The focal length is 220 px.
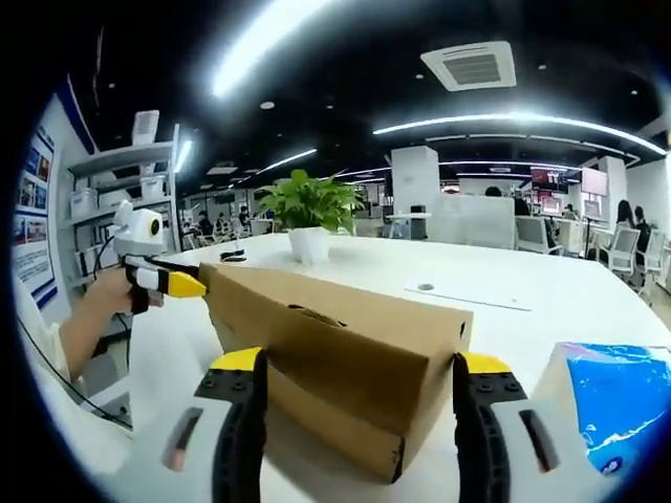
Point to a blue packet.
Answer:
(613, 403)

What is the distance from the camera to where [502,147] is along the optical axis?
412.3cm

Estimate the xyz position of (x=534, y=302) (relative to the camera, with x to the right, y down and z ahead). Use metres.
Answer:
(0.391, 0.102, 0.350)

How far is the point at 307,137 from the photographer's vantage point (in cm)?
411.0

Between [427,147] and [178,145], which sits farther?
[427,147]

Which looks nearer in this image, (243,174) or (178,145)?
(178,145)

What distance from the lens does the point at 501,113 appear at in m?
2.420

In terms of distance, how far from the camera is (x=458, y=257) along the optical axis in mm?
756

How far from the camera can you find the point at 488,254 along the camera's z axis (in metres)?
0.778

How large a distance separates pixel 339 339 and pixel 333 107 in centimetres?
374.5

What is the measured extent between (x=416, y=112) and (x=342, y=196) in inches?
131.35

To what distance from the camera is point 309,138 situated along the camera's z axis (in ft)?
13.718

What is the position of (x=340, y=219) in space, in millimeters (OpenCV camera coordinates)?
(-46, -126, 766)

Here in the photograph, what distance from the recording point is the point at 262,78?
1.893 m

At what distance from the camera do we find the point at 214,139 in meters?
3.257

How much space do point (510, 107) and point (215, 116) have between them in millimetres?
4635

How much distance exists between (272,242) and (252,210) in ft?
15.898

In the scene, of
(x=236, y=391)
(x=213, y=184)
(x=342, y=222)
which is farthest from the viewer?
(x=213, y=184)

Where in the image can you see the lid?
(336, 320)
